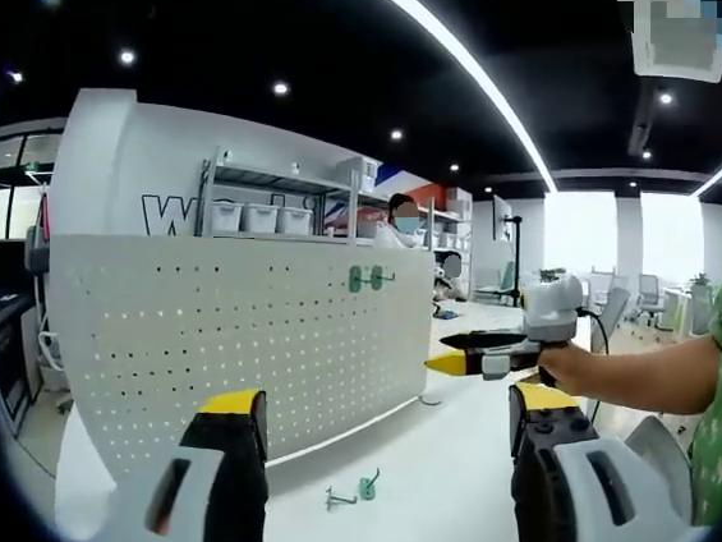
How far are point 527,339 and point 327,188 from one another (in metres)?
2.80

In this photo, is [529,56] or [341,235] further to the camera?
[341,235]

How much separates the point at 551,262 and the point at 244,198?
5844mm

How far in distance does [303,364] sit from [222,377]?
13.1 centimetres

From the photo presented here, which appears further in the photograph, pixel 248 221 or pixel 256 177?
pixel 256 177

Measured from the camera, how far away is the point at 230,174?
2098mm

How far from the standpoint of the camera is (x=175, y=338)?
0.888 feet

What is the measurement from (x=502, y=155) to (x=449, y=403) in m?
4.66

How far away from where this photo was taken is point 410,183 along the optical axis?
4.49 meters

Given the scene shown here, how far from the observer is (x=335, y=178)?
324.2cm

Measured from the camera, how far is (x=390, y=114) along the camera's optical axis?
302.9 cm

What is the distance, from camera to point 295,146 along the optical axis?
294.8 cm

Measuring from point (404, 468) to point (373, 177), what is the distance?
317.2 cm

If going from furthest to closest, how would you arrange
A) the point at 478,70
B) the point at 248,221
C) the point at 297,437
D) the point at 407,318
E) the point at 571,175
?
1. the point at 571,175
2. the point at 248,221
3. the point at 478,70
4. the point at 407,318
5. the point at 297,437

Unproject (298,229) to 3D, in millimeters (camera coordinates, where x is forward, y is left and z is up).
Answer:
(2397, 573, 373)

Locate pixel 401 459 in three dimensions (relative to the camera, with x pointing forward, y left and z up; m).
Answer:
(0.391, -0.065, -0.335)

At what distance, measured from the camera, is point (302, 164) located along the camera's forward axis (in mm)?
3041

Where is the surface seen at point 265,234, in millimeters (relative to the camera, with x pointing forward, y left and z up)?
(2201, 824, 305)

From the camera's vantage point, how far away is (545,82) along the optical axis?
1790 mm

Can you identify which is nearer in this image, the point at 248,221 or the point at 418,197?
the point at 248,221

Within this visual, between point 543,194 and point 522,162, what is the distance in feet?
4.92

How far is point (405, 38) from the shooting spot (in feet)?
5.44

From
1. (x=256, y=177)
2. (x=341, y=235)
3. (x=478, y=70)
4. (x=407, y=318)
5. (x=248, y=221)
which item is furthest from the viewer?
(x=341, y=235)
